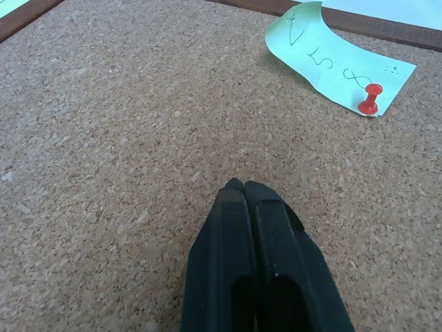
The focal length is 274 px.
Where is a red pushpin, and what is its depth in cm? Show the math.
Position in the image: (372, 100)
Endpoints: (366, 114), (376, 83)
Apparent size = sqrt((376 - 366)**2 + (114 - 83)**2) = 33 px
True size ~ 1.4 cm
Distance = focal length * true size / apparent size = 274 * 1.4 / 33 = 11.6 cm
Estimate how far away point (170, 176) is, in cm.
11.0
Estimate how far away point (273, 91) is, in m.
0.14
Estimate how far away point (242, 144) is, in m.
0.12
